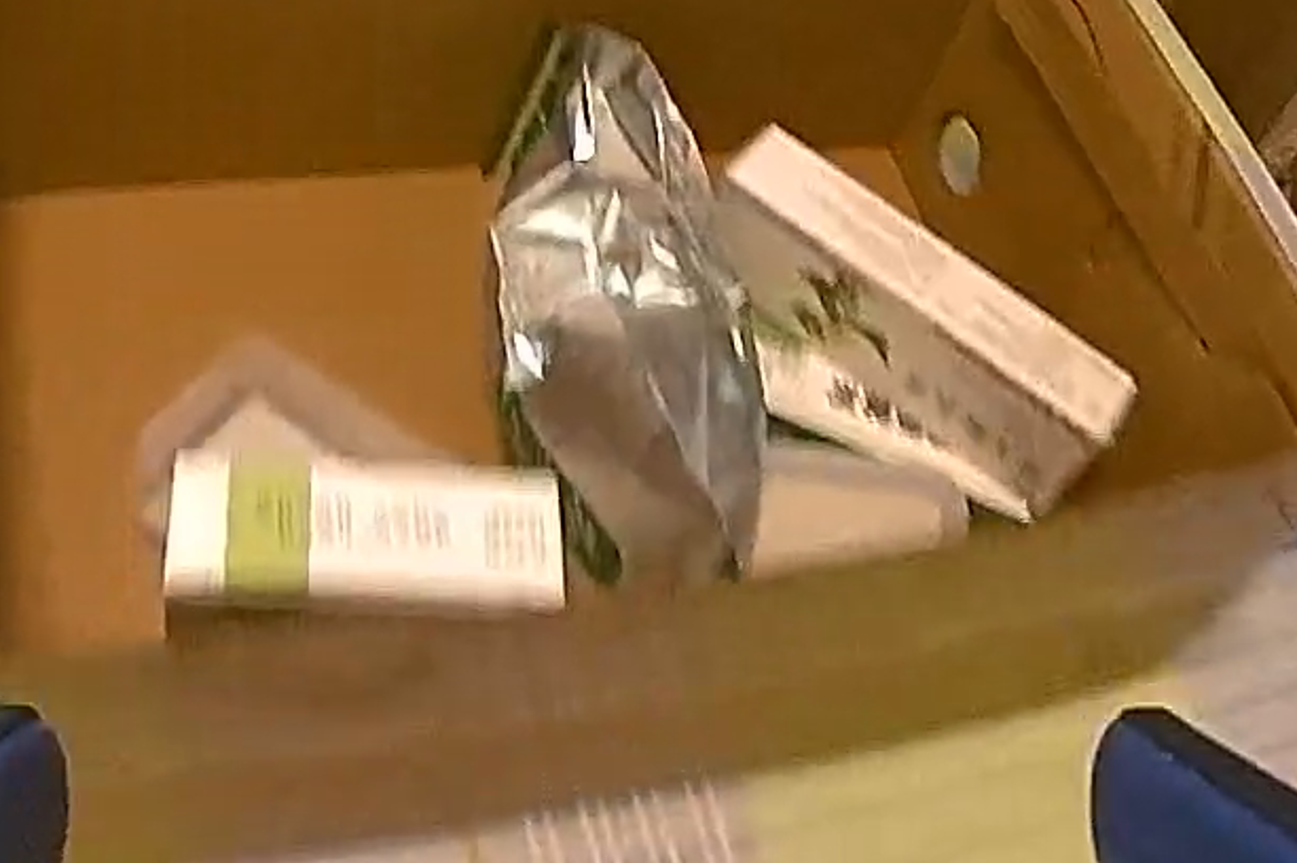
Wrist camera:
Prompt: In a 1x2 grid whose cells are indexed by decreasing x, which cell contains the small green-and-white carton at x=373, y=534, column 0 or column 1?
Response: Column 1

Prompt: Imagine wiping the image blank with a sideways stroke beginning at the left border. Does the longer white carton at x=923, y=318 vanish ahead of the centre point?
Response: No

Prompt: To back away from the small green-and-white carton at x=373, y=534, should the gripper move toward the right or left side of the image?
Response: Right

